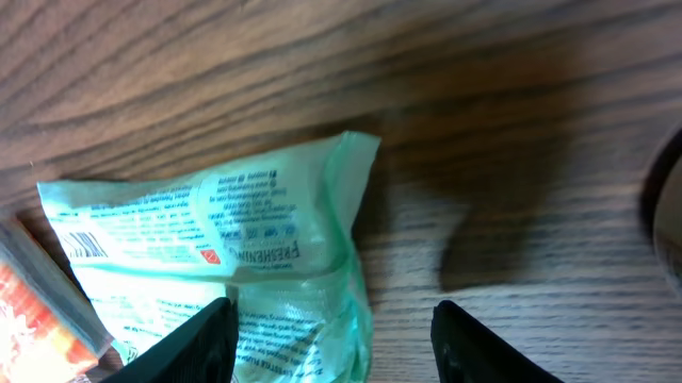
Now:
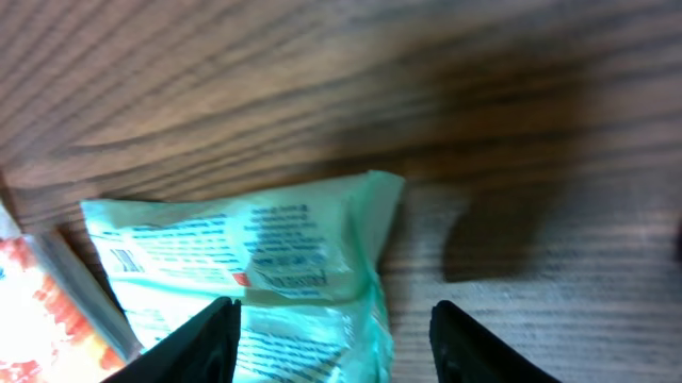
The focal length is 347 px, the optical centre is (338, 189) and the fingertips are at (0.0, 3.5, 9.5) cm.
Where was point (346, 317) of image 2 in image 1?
[322, 291]
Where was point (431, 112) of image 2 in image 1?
[405, 70]
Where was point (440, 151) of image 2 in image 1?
[417, 112]
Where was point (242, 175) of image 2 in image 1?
[210, 148]
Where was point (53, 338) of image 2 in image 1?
[13, 332]
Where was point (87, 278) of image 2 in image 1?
[52, 268]
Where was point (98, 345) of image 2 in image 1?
[64, 337]
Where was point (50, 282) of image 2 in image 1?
[7, 272]
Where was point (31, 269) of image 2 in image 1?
out of view
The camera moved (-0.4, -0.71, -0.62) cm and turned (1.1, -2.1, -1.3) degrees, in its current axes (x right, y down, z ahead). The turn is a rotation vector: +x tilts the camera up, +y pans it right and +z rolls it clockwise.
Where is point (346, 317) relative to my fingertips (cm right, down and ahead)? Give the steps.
Match in image 1: (322, 291)
Lens distortion: small
With the camera's turn undone = (322, 291) rotated by (-1.1, 2.1, 1.3) degrees = (332, 298)
Disparity in y = 298 - 317 = -19 px
Pixels from centre = 298 - 189 = 109 px
Depth = (focal length × move down - pixels from centre × move ahead) / disparity = (347 × (-0.71) - 109 × (-0.62)) / (-19) = (-246.37 - (-67.58)) / (-19) = -178.79 / (-19) = 9.4 cm
Right of the camera = (x - centre x) × depth / focal length = (346 - 338) × 9.4 / 347 = 0.2 cm
Down from the camera = (y - centre y) × depth / focal length = (317 - 189) × 9.4 / 347 = 3.5 cm
Offset = (right, down, depth) - fingertips = (0.2, 3.5, 9.4) - (0.0, 3.5, 9.5) = (0.2, 0.0, -0.1) cm
Between the fingers? yes
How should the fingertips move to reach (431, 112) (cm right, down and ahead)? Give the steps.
Match in image 1: (405, 70)
Lens distortion: small
With the camera's turn undone = (405, 70) rotated by (-1.1, 2.1, 1.3) degrees = (420, 78)
Disparity in y = 78 - 112 = -34 px
Pixels from centre = 78 - 189 = -111 px
Depth = (focal length × move down - pixels from centre × move ahead) / disparity = (347 × (-0.71) - (-111) × (-0.62)) / (-34) = (-246.37 - 68.82) / (-34) = -315.19 / (-34) = 9.3 cm
Right of the camera = (x - centre x) × depth / focal length = (431 - 338) × 9.3 / 347 = 2.5 cm
Down from the camera = (y - centre y) × depth / focal length = (112 - 189) × 9.3 / 347 = -2.1 cm
Offset = (right, down, depth) - fingertips = (2.5, -2.1, 9.3) - (0.0, 3.5, 9.5) = (2.5, -5.6, -0.2) cm
Between the fingers? no
